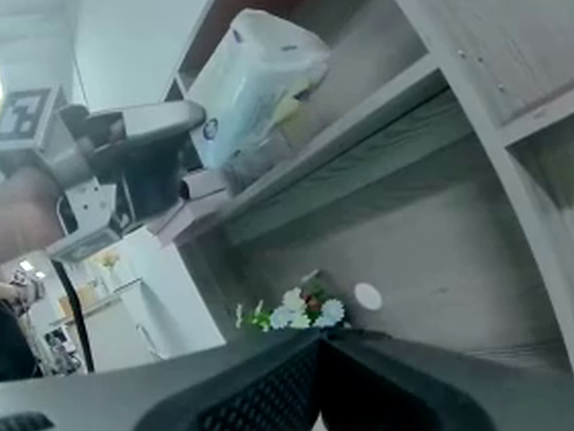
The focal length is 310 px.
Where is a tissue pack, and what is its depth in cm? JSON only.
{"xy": [255, 86], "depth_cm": 23.8}
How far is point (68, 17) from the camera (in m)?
1.533
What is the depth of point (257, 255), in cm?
65.1
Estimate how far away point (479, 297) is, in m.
0.350
